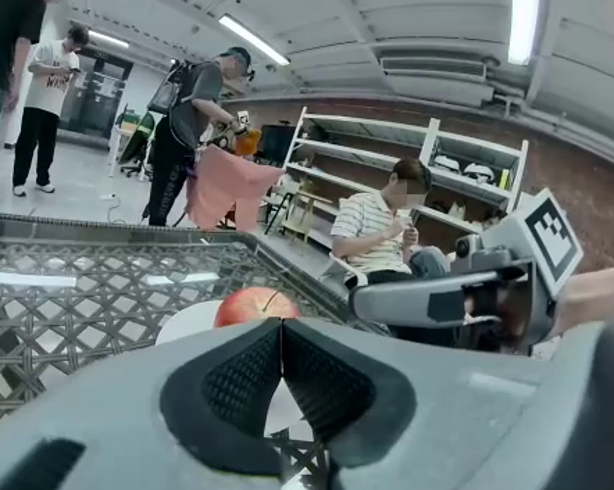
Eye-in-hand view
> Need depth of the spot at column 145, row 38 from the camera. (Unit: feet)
7.6 feet
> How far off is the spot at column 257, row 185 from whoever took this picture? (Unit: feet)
4.7 feet
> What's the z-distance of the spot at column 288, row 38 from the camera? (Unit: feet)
7.6 feet
